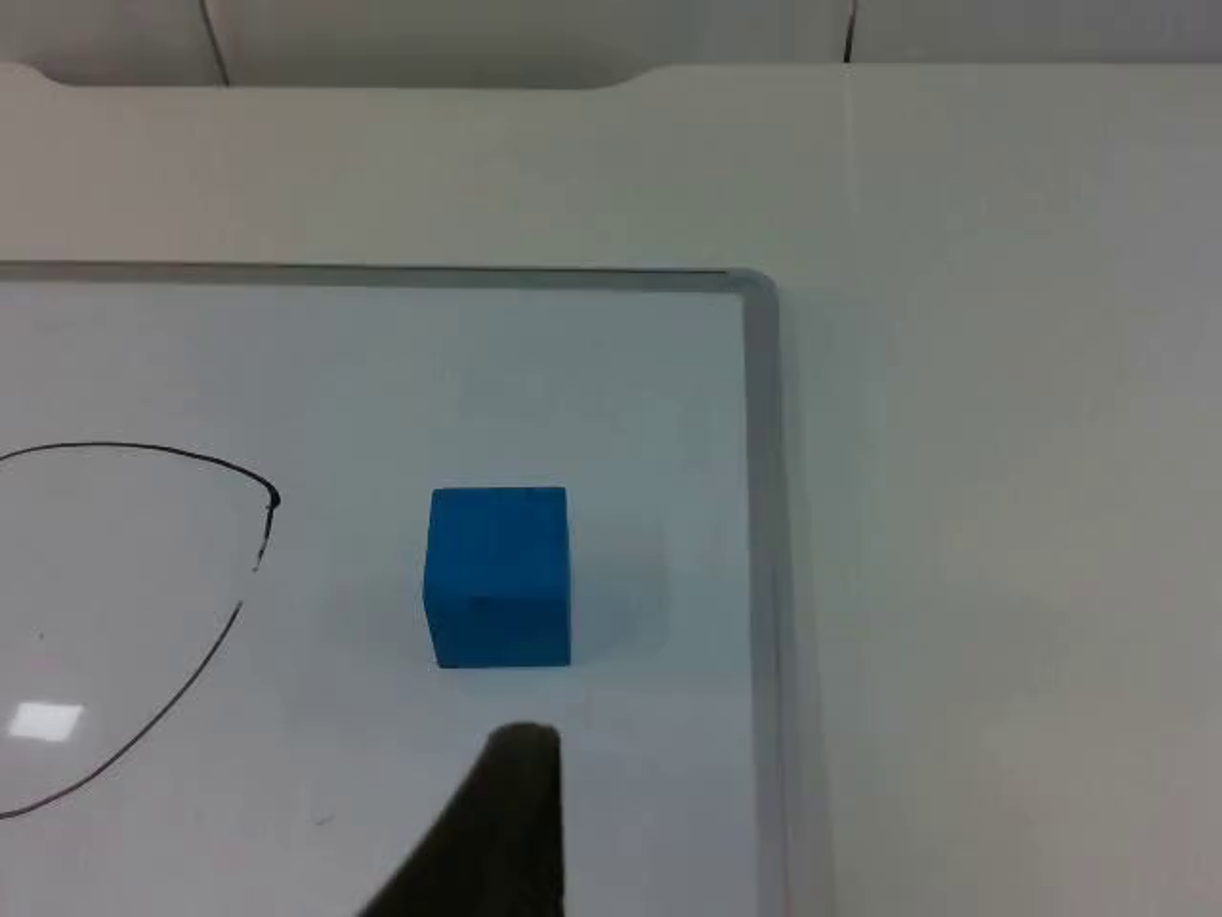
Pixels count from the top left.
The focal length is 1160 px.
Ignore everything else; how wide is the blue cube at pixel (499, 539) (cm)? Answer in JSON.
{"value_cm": 4.9}
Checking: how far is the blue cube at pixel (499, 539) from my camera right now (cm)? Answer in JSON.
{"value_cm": 40.4}
